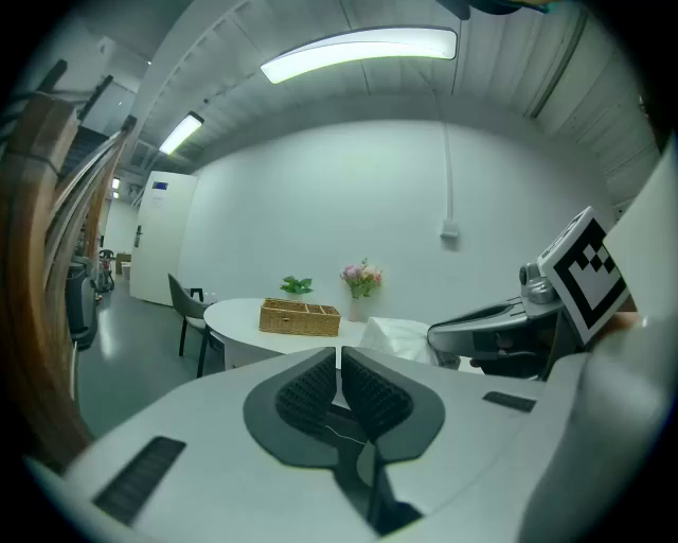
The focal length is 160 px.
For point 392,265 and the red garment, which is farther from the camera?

No red garment visible

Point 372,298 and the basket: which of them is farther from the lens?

point 372,298

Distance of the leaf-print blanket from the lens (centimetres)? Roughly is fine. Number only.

Not visible

